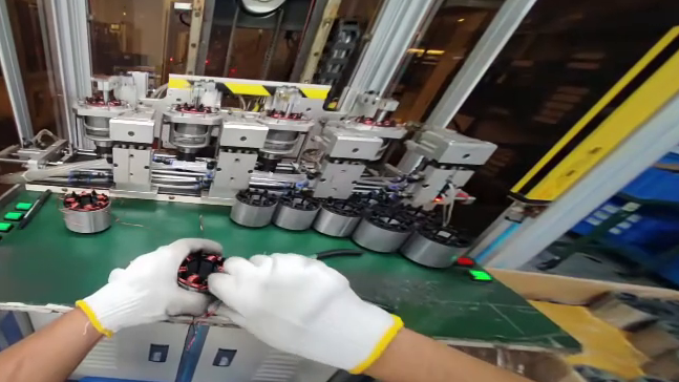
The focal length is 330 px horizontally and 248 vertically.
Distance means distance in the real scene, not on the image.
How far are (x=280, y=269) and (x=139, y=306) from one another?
0.132 metres

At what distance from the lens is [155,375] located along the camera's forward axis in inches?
28.67

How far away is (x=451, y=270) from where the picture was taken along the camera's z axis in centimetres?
57.2

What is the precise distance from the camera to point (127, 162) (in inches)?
16.35

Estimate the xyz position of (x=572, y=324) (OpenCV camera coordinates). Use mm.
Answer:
(326, 280, 707)

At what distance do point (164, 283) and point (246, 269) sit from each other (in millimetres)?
84

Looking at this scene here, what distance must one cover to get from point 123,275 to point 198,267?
8.2cm

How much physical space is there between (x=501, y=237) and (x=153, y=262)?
1.847 feet

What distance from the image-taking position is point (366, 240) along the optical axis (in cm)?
54.5

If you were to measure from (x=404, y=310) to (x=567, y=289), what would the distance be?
1.301ft

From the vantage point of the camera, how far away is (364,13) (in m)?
1.416

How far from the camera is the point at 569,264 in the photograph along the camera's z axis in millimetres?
3022

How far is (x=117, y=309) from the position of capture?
228 mm

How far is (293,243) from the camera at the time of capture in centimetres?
56.3

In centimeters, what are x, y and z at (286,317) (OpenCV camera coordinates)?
(-3.1, 11.5, 23.0)

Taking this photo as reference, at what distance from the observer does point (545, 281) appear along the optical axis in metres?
0.727

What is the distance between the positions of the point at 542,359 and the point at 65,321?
53.3 centimetres

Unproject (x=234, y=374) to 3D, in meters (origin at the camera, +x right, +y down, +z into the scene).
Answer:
(-0.241, 0.648, 0.808)
